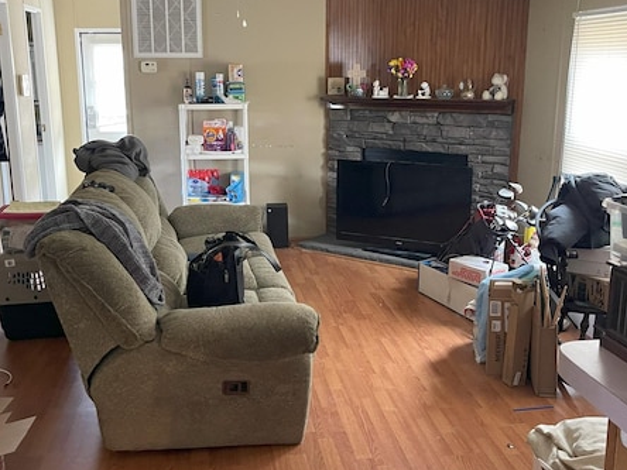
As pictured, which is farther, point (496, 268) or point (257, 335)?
point (496, 268)

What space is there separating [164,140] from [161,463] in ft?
11.1

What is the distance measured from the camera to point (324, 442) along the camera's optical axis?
2777 millimetres

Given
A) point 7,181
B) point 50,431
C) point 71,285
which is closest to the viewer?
point 71,285

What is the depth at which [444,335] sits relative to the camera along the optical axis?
12.9ft

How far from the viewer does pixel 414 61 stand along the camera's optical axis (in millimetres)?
5624

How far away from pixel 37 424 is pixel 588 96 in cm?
413

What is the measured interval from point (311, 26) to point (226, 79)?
872 millimetres

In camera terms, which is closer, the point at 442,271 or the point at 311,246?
the point at 442,271

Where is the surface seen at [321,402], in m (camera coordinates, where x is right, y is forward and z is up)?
(0.03, 3.11, -0.80)

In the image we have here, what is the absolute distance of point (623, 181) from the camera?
4369 millimetres

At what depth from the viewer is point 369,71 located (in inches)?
224

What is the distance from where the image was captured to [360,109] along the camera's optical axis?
565cm

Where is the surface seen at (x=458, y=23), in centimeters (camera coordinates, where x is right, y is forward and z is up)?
(124, 555, 182)

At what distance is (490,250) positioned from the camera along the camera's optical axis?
172 inches

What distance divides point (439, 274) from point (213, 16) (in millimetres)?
2812

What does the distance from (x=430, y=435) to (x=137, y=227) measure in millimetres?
1573

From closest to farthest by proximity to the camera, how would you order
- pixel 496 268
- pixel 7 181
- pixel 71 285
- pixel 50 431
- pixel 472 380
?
pixel 71 285 < pixel 50 431 < pixel 472 380 < pixel 496 268 < pixel 7 181

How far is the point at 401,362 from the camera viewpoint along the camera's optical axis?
356cm

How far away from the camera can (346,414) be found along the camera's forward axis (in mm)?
3015

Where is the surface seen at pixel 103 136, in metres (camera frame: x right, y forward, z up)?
(-2.31, 6.98, 1.09)

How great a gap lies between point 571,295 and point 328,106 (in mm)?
2873

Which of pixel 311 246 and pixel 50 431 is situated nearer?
pixel 50 431
